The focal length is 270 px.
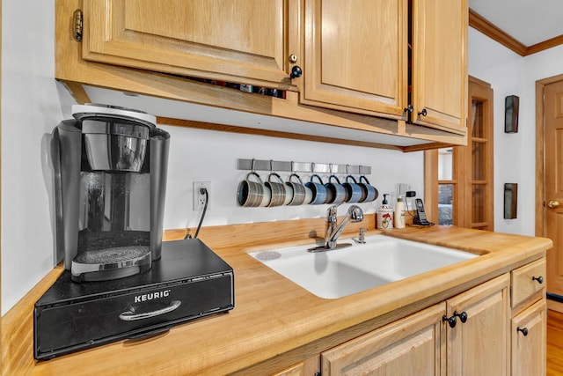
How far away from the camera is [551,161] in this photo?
242 cm

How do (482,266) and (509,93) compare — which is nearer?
(482,266)

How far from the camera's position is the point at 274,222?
4.02ft

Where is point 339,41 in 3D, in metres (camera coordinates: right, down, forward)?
(0.20, -0.50, 0.93)

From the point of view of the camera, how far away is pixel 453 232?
4.73 ft

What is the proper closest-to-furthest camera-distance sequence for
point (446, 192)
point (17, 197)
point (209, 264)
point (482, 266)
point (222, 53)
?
point (17, 197) < point (209, 264) < point (222, 53) < point (482, 266) < point (446, 192)

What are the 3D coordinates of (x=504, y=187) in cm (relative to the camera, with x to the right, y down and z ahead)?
(189, -1, 230)

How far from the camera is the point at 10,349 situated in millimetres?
344

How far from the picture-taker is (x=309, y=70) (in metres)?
0.86

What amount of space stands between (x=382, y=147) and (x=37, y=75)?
4.91ft

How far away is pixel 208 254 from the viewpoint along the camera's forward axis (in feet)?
2.21

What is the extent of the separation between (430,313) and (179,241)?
0.75 m

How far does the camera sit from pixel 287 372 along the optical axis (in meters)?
0.53

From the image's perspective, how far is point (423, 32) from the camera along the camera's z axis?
1144 mm

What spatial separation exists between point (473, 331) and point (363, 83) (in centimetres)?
93

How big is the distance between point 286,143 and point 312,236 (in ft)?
1.51

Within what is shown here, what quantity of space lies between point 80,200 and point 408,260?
130 cm

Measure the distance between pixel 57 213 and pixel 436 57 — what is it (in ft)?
4.80

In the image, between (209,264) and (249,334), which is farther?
(209,264)

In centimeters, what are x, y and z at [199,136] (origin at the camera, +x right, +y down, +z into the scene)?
(-33, -20, 108)

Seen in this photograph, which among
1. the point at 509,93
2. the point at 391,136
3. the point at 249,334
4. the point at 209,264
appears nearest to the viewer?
the point at 249,334

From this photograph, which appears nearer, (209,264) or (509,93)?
(209,264)

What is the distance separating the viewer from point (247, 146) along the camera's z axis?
46.2 inches
